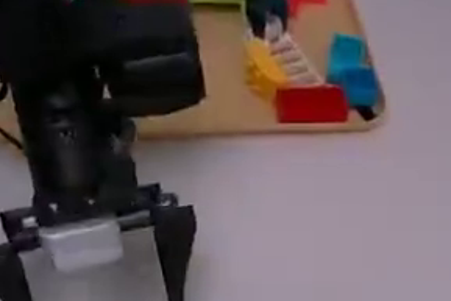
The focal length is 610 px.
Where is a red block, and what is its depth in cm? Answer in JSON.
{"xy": [311, 105], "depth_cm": 57.0}
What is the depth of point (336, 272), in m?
0.500
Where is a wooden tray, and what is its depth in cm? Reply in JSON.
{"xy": [239, 119], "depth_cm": 57.1}
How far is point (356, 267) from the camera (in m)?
0.504
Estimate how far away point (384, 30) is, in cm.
67.6
